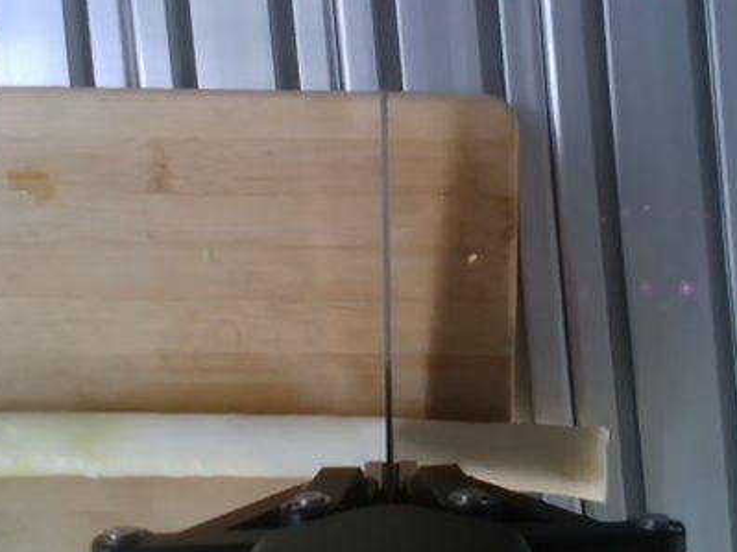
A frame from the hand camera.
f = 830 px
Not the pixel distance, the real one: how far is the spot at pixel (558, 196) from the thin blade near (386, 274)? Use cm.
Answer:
7.3 centimeters
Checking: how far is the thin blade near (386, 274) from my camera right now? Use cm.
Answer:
30.7 centimeters
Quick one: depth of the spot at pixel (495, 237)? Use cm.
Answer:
30.4 centimeters
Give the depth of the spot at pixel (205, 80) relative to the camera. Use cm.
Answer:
32.3 centimeters
